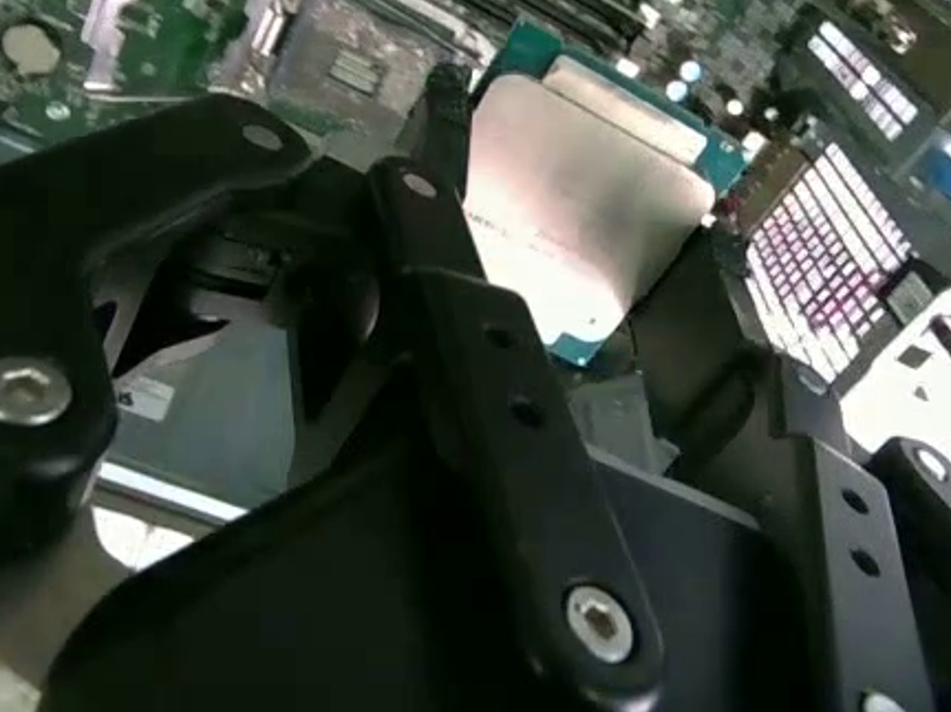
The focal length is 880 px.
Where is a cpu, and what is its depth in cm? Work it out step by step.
Pixel: (581, 199)
Edge pixels: (470, 135), (668, 264)
Size in pixels = sqrt((668 - 470)^2 + (264 - 135)^2) = 236 px
True size ≈ 4.0 cm
Distance = focal length * true size / size in pixels = 880 * 4.0 / 236 = 14.9 cm
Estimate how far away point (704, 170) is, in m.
0.14
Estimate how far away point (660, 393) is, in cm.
14.0
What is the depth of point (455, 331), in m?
0.08
